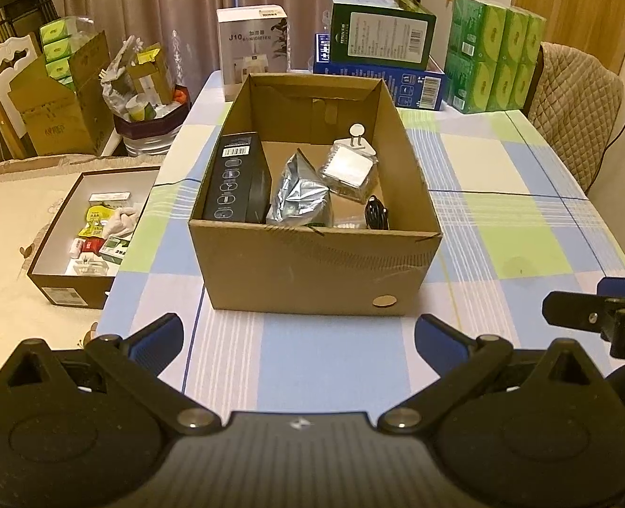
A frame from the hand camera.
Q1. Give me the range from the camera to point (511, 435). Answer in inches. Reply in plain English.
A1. From where the picture was taken, point (511, 435) is about 2.0 in away.

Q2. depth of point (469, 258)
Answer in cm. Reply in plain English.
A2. The z-distance from the camera to point (469, 258) is 43.5 cm.

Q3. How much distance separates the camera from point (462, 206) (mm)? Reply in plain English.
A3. The depth of point (462, 206) is 500 mm.

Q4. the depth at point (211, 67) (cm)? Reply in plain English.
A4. The z-distance from the camera to point (211, 67) is 153.1 cm.

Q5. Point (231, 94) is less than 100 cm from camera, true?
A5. yes

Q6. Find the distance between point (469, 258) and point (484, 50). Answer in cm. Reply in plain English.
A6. The direct distance between point (469, 258) and point (484, 50) works out to 47.9 cm.

